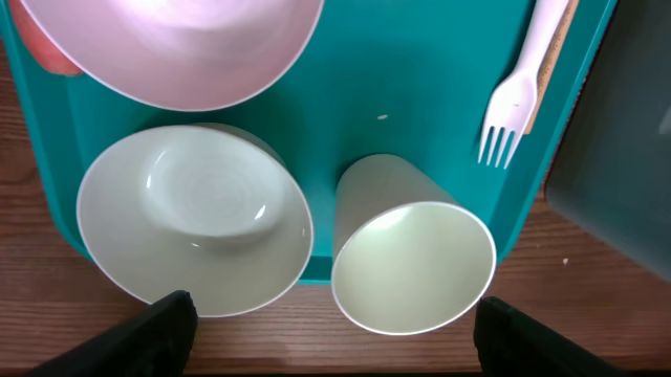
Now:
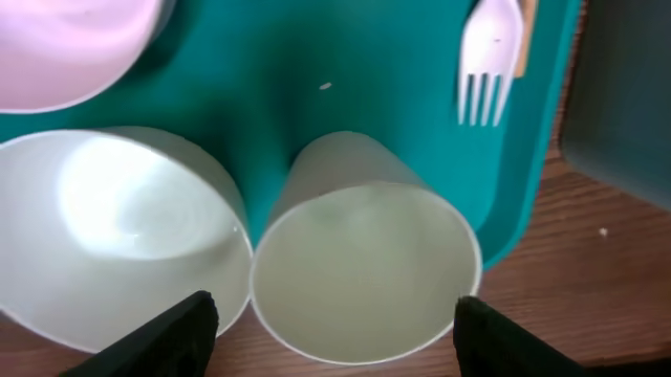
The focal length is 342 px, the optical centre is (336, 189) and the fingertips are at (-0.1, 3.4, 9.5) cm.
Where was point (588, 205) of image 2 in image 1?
[558, 238]
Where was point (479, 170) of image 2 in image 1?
[484, 198]
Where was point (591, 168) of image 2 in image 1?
[568, 210]
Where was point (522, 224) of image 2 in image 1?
[509, 245]
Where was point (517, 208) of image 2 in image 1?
[508, 232]
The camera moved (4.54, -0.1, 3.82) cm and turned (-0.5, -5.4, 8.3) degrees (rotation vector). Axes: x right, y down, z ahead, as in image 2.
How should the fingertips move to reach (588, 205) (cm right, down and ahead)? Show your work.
Match in image 1: (558, 238)
Lens distortion: small
Without the rotation = (558, 238) rotated by (0.5, 5.4, -8.3) degrees = (612, 201)
Shift in x = 612 - 588 = 24 px
Pixels from centre = 612 - 336 = 276 px
Depth = (focal length × move right - pixels from centre × move ahead) / shift = (342 × 4.54 - 276 × 3.82) / 24 = (1552.68 - 1054.32) / 24 = 498.36 / 24 = 20.8 cm
Right of the camera ≈ 15.5 cm
Down from the camera ≈ 1.0 cm
Offset = (right, down, depth) - fingertips = (15.5, 1.0, 20.8) - (-0.1, 3.4, 9.5) = (15.6, -2.4, 11.3) cm
Would closing now pinch that exact spot? no
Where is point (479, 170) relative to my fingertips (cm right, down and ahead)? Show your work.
Match in image 1: (484, 198)
Lens distortion: small
Without the rotation = (484, 198) rotated by (0.5, 5.4, -8.3) degrees = (523, 170)
Shift in x = 523 - 479 = 44 px
Pixels from centre = 523 - 336 = 187 px
Depth = (focal length × move right - pixels from centre × move ahead) / shift = (342 × 4.54 - 187 × 3.82) / 44 = (1552.68 - 714.34) / 44 = 838.34 / 44 = 19.1 cm
Right of the camera = (x - centre x) × depth / focal length = (479 - 336) × 19.1 / 342 = 8.0 cm
Down from the camera = (y - centre y) × depth / focal length = (170 - 189) × 19.1 / 342 = -1.1 cm
Offset = (right, down, depth) - fingertips = (8.0, -1.1, 19.1) - (-0.1, 3.4, 9.5) = (8.1, -4.5, 9.6) cm
Would closing now pinch that exact spot? no
